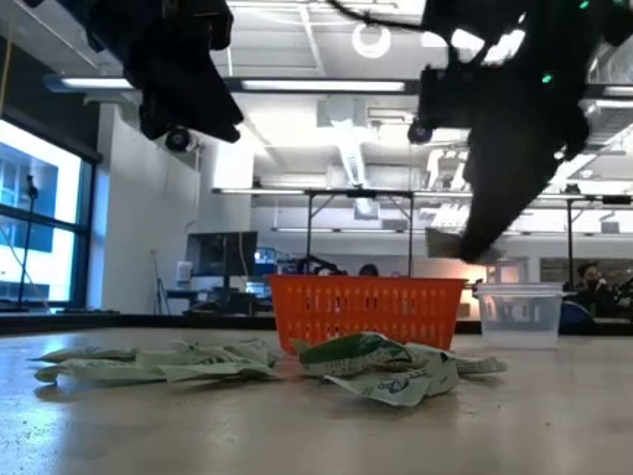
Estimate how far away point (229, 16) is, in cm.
44.2
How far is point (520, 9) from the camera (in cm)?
34.3
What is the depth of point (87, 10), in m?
0.382
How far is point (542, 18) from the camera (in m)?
0.341
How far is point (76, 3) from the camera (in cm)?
38.9
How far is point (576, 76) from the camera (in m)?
0.339
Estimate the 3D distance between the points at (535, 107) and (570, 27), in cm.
10.9
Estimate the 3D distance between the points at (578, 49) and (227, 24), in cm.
31.6
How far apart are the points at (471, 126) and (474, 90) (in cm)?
4.7
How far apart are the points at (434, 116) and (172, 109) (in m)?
0.237
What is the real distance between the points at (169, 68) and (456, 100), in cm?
22.4
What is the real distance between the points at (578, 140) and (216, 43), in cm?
36.7
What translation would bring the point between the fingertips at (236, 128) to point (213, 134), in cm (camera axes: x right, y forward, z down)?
-2.4, 1.1, 0.2
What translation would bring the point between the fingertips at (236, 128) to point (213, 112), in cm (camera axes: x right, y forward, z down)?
-2.7, 1.7, -1.9
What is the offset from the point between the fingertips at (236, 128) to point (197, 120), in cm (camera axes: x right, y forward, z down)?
-3.8, 0.8, -0.9
